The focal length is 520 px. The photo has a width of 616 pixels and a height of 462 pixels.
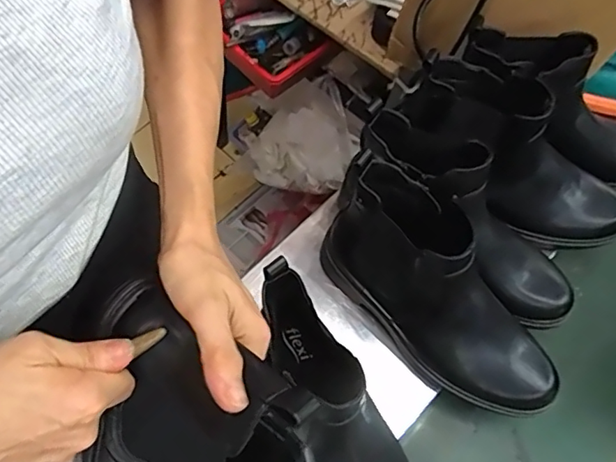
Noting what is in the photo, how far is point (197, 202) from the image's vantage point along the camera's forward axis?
0.323 metres

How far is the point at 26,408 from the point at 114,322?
0.082m

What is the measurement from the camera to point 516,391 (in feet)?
1.735

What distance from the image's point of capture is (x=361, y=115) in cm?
101.4

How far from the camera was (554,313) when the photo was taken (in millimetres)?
573

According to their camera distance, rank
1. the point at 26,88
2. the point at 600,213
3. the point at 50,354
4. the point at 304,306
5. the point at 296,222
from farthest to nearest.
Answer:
the point at 296,222, the point at 600,213, the point at 304,306, the point at 50,354, the point at 26,88

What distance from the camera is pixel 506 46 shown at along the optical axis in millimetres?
570

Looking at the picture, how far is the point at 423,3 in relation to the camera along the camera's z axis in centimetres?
60.8

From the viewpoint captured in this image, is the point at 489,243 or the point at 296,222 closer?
the point at 489,243

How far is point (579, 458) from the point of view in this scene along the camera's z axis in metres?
0.583

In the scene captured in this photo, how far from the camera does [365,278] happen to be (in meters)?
0.541

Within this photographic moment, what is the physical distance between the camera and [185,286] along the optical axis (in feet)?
0.954

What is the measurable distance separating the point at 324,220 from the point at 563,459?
35.4cm

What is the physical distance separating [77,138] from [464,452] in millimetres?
523

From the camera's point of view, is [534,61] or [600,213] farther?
[600,213]

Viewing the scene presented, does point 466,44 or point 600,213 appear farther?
point 600,213

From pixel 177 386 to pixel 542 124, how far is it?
0.450 m

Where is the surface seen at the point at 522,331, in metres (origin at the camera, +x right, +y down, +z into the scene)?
(0.204, 0.097, 0.532)

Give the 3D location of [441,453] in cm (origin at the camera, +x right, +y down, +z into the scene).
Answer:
(13.7, 23.3, 56.9)

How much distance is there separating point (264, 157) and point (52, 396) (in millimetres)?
957

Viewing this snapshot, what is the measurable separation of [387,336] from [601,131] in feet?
1.143

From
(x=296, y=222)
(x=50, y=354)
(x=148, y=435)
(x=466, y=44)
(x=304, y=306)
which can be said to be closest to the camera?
(x=50, y=354)

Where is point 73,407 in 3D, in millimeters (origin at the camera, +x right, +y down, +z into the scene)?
(-120, 90, 253)
